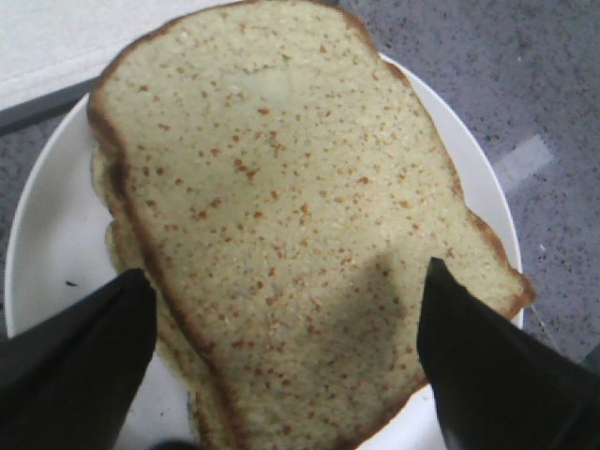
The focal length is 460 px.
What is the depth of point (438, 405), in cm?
10.5
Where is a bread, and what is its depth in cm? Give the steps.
Position in the image: (279, 187)
Opposite edges: (164, 25), (396, 413)
Size in pixels = √((396 − 164)² + (413 − 25)²) = 452 px
Real size ≈ 14.3 cm
Distance = focal length × real size / size in pixels = 460 × 14.3 / 452 = 14.6 cm
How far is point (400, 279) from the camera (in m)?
0.152
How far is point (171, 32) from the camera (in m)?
0.145
